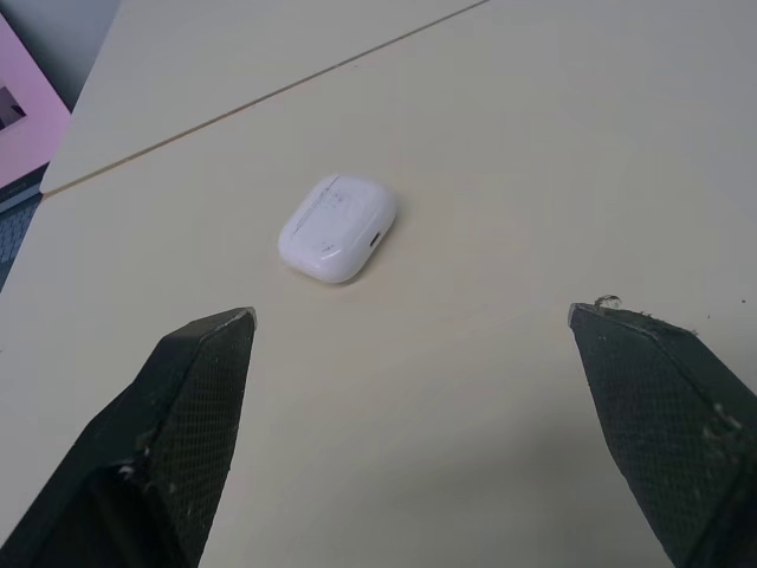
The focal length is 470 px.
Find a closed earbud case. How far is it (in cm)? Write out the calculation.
Position in the image: (336, 228)
Endpoints: (304, 273), (371, 180)
Size in the image = sqrt((371 - 304)**2 + (273 - 180)**2) = 115 px
Real size ~ 4.8 cm
Distance = focal length * real size / size in the image = 470 * 4.8 / 115 = 19.6 cm
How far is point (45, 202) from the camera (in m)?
0.34
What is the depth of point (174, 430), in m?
0.06
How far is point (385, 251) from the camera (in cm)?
19.2
